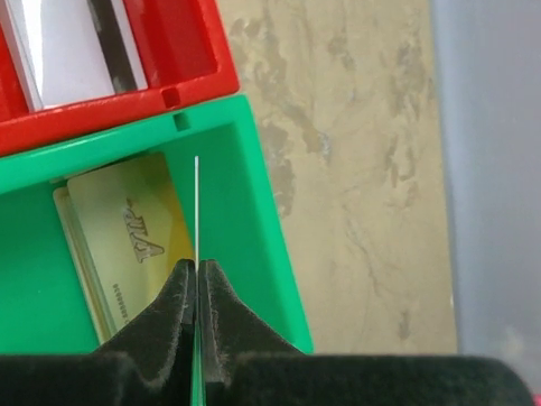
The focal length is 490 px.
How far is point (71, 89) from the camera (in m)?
0.221
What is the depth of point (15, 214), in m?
0.224
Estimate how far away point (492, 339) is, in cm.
42.7
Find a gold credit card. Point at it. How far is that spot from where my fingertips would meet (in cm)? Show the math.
Where the fingertips would meet: pixel (196, 267), depth ≈ 15.0 cm
Gold credit card: pixel (124, 203), depth ≈ 24.1 cm
Forward = object depth − fingertip depth = 24.1 − 15.0 = 9.1 cm
Right of the fingertips ≈ -3.6 cm
Down from the fingertips ≈ -2.2 cm
Straight-line distance = √(forward² + right² + down²) = √(9.1² + (-3.6)² + (-2.2)²) = 10.0 cm
